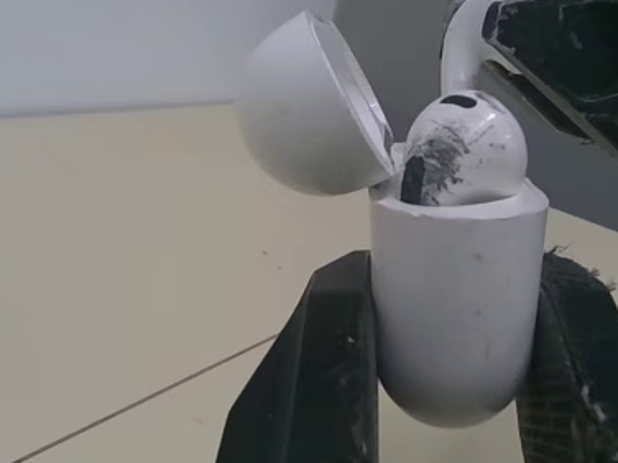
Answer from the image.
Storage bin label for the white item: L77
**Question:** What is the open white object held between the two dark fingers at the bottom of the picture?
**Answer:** It is an earbud case with its lid open.

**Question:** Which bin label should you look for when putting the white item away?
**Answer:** You should look for the bin labelled L77.

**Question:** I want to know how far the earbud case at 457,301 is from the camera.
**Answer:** Seen from the camera, the earbud case at 457,301 lies at a depth of 2.7 inches.

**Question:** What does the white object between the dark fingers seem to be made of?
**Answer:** Glossy hard plastic

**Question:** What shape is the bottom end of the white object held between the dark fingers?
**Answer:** Rounded

